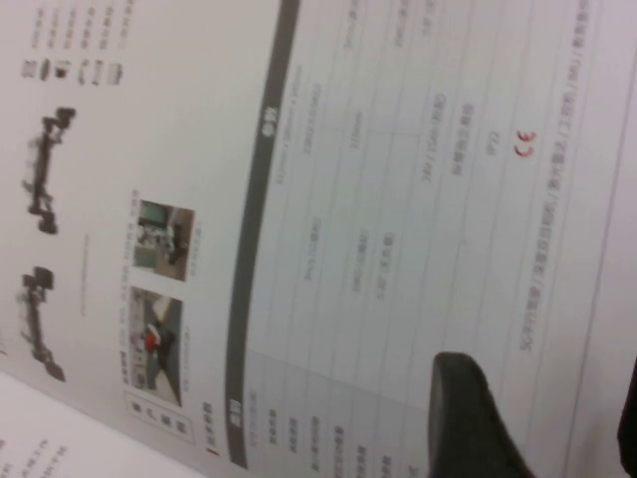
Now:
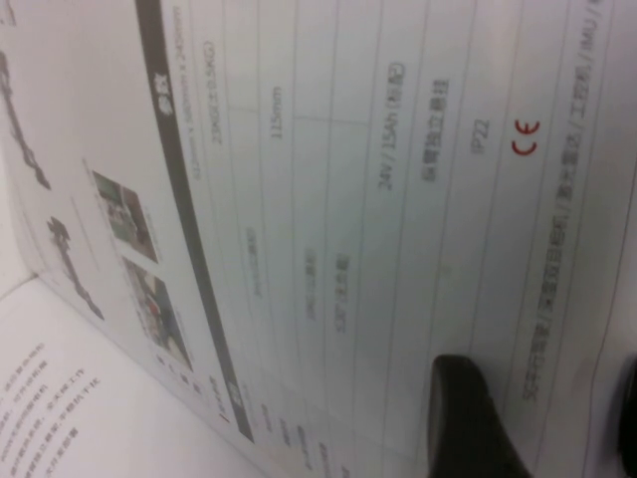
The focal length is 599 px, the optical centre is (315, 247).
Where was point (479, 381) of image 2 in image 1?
on the gripper
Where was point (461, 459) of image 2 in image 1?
on the gripper
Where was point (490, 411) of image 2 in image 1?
on the gripper
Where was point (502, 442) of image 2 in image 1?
on the gripper
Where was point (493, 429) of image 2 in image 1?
on the gripper
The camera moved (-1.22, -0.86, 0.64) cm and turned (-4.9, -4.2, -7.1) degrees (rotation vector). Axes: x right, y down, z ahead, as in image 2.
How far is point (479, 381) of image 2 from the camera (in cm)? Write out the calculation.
Same point in image 1: it moves with the camera, so can't triangulate
Depth by eye ≈ 9.7 cm
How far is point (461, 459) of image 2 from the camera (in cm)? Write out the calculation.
Same point in image 1: it moves with the camera, so can't triangulate
Depth by eye ≈ 7.5 cm
